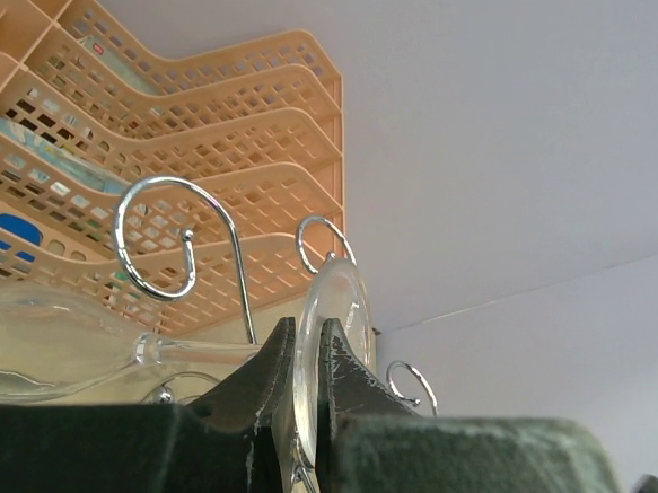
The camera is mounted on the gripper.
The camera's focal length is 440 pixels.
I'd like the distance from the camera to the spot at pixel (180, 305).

about 0.427 meters

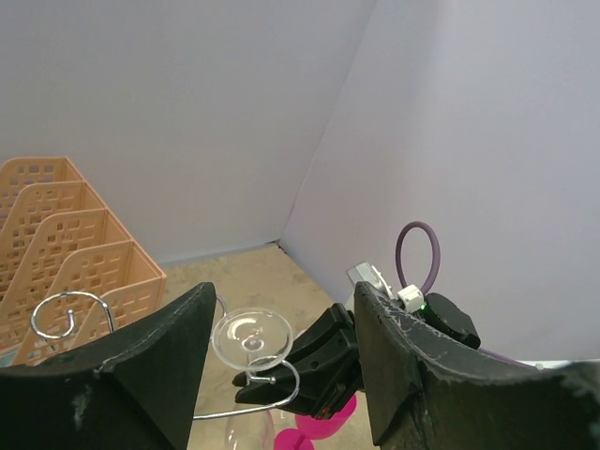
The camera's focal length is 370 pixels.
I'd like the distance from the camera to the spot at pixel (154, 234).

about 0.827 meters

